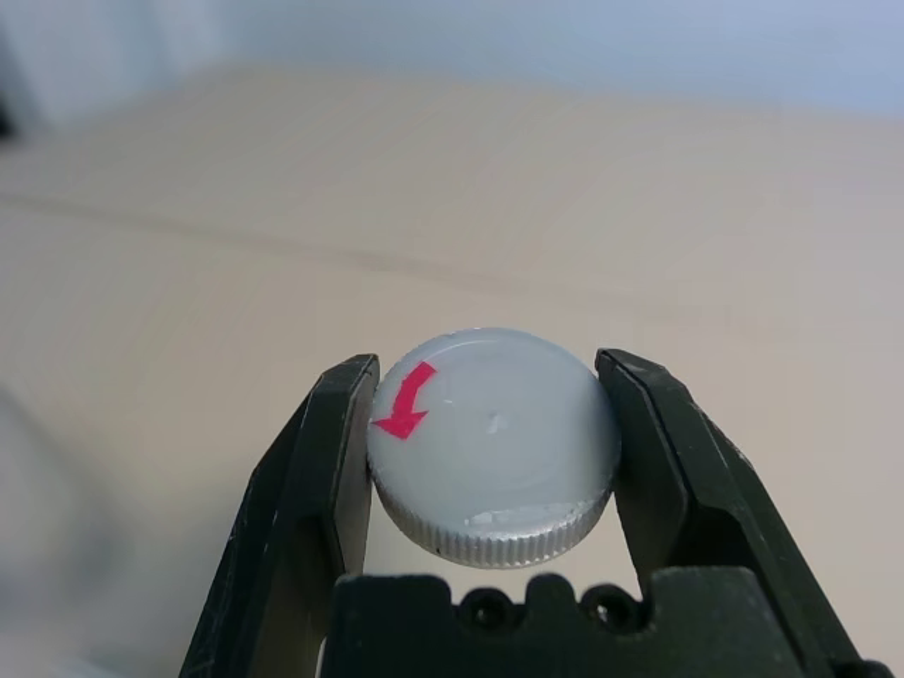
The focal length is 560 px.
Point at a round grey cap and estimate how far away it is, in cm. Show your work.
Position in the image: (495, 442)
Edges: (367, 448), (619, 448)
Size in the image = 619 - 367 = 252 px
Real size ~ 4.6 cm
Distance from the camera = focal length * real size / size in the image = 560 * 4.6 / 252 = 10.2 cm
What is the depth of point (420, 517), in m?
0.093
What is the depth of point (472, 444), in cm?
10.1
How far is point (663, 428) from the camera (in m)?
0.092
